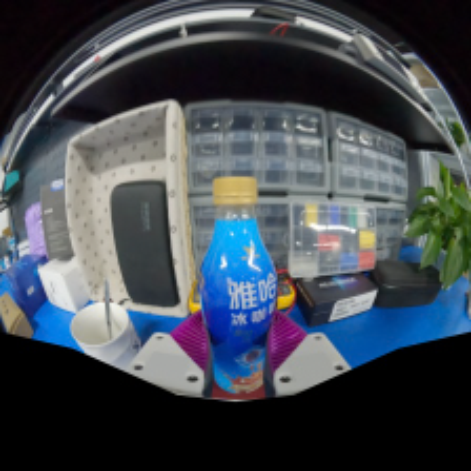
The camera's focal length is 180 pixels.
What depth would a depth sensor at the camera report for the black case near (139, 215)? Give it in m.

About 0.243 metres.

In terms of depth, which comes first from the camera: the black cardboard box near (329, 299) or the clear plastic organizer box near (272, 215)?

The black cardboard box.

